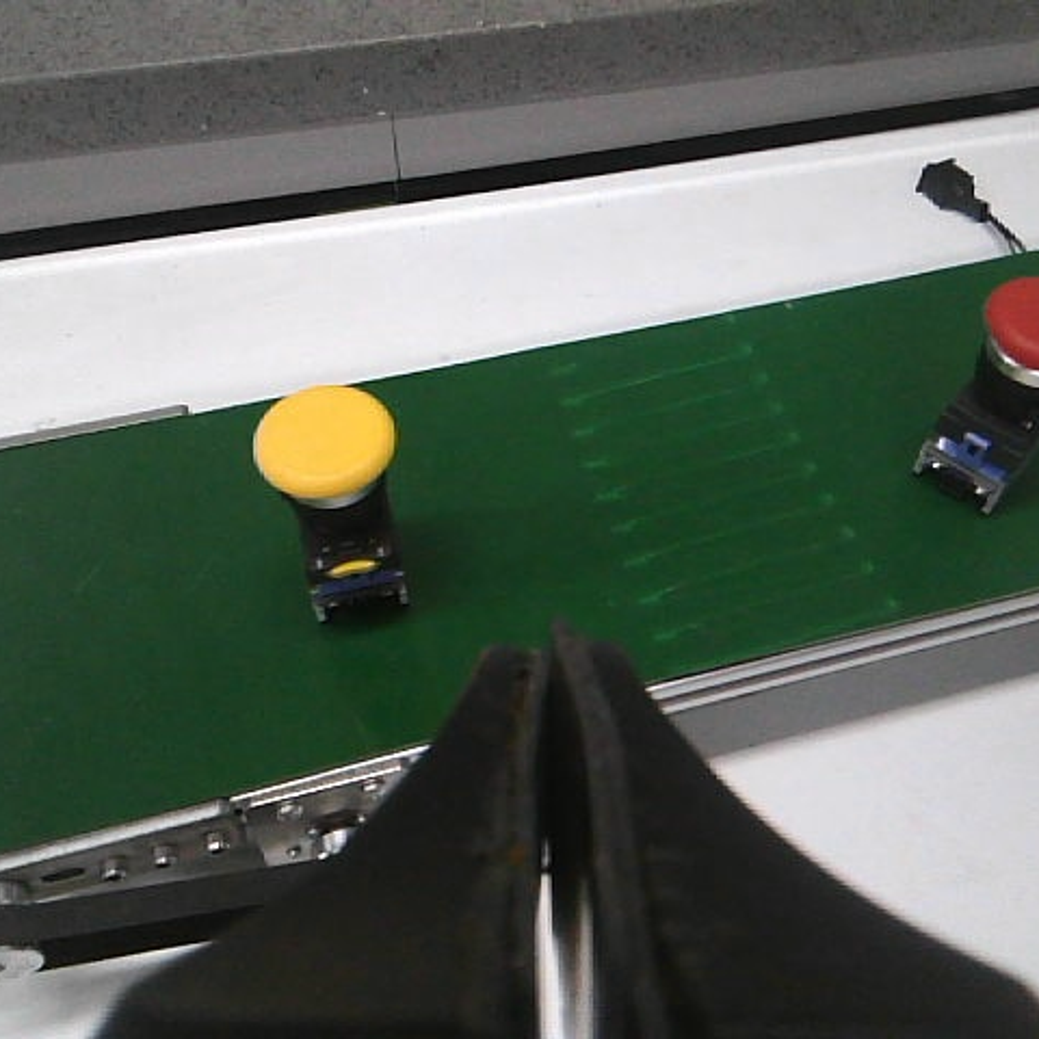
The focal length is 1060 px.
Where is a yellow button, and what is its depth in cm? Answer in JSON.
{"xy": [327, 438], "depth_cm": 29.0}
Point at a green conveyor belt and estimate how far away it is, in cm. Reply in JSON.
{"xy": [693, 488], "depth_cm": 37.1}
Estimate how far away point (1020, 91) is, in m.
0.62
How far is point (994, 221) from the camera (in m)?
0.55
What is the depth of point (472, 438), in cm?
38.3
